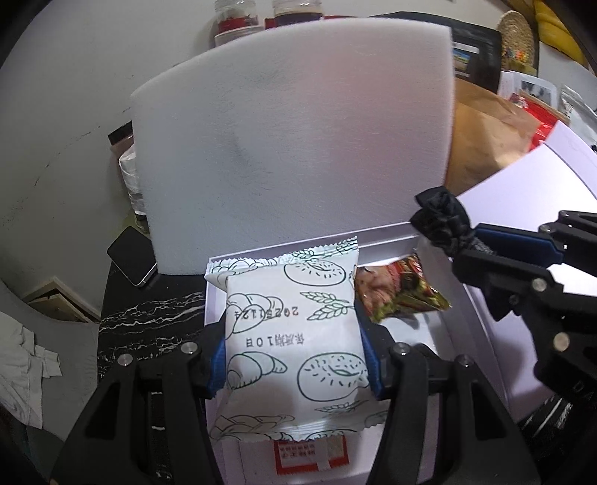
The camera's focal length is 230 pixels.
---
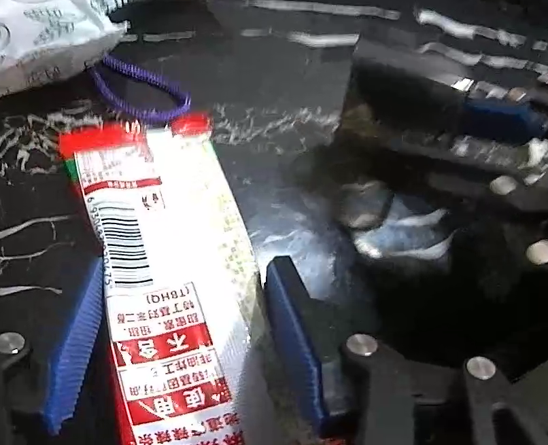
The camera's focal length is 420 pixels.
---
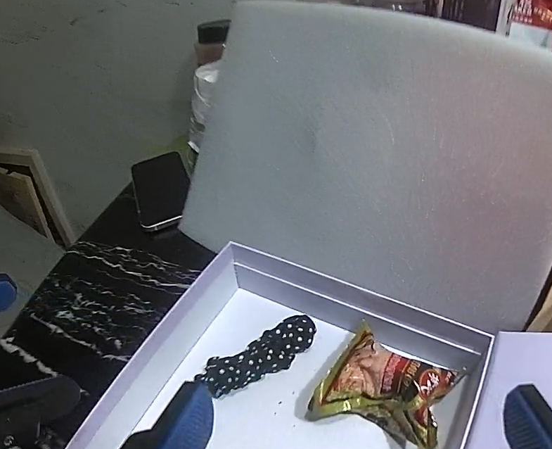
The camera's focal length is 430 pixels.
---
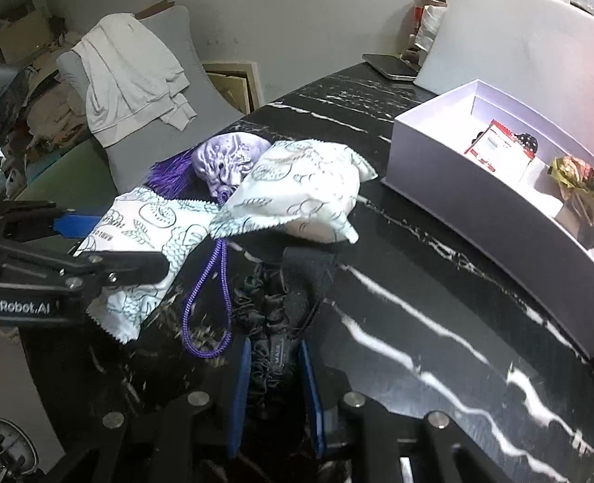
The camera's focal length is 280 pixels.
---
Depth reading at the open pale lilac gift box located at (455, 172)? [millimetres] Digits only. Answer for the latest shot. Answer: 144
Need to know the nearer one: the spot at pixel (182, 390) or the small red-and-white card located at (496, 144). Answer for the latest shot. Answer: spot at pixel (182, 390)
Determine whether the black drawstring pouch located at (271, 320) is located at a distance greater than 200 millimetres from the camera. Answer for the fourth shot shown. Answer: no
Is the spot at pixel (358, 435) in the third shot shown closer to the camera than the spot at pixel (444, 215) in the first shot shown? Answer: no
